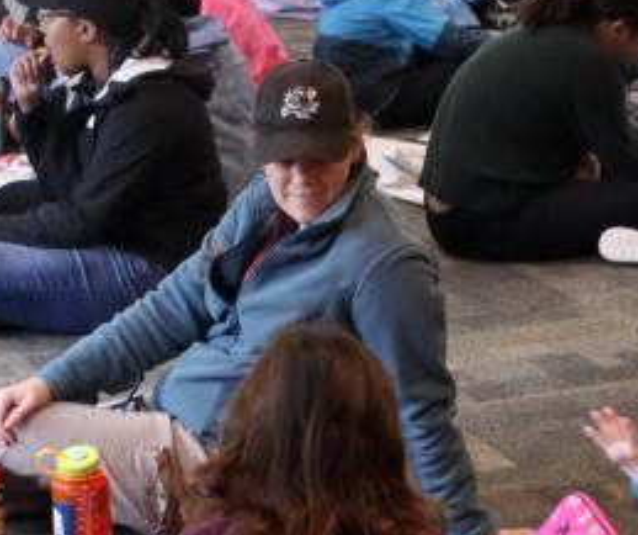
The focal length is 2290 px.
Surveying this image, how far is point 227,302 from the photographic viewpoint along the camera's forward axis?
414 centimetres

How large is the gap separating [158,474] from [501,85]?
2.05 meters

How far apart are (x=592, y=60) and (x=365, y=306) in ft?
7.09

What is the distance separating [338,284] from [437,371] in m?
0.22

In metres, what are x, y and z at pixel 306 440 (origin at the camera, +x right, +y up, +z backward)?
(-0.01, -0.20, -2.68)

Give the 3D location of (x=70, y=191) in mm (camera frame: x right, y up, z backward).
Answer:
(-573, 176, -5279)

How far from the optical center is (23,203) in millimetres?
5735

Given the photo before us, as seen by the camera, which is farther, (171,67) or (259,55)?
(259,55)

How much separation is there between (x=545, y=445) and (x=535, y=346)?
701 millimetres

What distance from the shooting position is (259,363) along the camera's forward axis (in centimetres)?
273

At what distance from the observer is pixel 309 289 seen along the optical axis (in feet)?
12.8

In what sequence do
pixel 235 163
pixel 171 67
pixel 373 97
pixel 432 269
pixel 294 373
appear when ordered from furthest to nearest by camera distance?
pixel 373 97
pixel 235 163
pixel 171 67
pixel 432 269
pixel 294 373

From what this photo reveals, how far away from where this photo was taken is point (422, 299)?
382 centimetres

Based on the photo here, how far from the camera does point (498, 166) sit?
19.7 feet

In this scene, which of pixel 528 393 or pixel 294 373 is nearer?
pixel 294 373

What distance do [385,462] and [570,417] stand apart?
226cm

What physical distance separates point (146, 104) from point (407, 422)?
1.47 meters

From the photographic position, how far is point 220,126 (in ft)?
19.6

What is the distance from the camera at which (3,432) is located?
4159 mm

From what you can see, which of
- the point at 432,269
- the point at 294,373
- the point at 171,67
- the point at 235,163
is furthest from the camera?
the point at 235,163

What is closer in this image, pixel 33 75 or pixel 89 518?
pixel 89 518

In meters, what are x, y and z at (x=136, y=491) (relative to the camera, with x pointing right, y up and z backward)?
(-0.34, -0.42, -4.23)

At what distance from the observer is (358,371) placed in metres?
2.69
